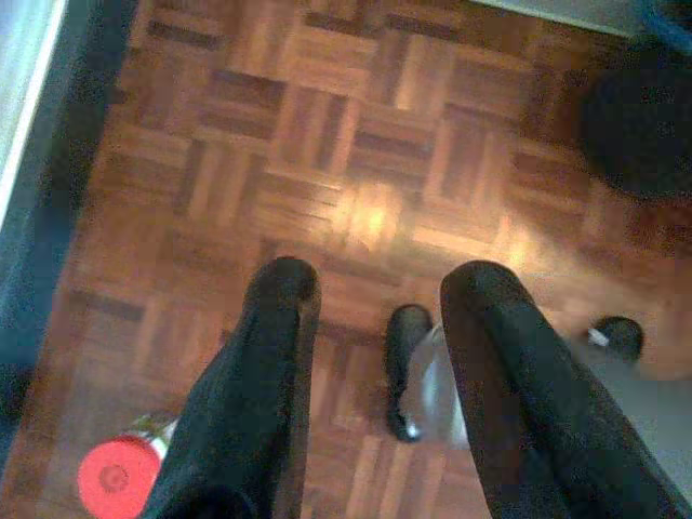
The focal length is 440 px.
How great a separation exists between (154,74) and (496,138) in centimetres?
54.7

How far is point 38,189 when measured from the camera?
607 millimetres

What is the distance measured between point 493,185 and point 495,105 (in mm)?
124

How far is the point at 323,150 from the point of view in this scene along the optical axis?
0.67 m

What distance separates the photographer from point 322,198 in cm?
66.9

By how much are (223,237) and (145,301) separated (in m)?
0.15

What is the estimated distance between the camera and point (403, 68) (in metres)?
0.68

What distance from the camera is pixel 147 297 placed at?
0.67 metres

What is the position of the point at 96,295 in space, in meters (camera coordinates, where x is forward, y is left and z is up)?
(0.676, 0.394, -0.059)

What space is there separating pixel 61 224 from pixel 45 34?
0.26 meters

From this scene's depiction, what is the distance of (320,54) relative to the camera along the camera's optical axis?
68.4 cm

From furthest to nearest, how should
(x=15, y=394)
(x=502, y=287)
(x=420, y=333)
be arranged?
(x=15, y=394)
(x=420, y=333)
(x=502, y=287)

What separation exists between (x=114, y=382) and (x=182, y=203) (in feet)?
0.96

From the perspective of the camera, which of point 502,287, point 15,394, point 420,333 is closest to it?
point 502,287

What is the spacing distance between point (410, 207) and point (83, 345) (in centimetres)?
54.5

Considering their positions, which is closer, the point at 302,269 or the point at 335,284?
the point at 302,269

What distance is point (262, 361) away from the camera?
2.48 inches

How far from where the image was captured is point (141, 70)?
0.69 meters

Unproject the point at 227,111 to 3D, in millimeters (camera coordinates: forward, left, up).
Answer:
(685, 193, 228)

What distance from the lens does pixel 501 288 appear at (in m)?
0.09

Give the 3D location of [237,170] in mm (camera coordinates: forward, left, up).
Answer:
(679, 176, 135)

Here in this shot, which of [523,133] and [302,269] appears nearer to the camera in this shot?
[302,269]
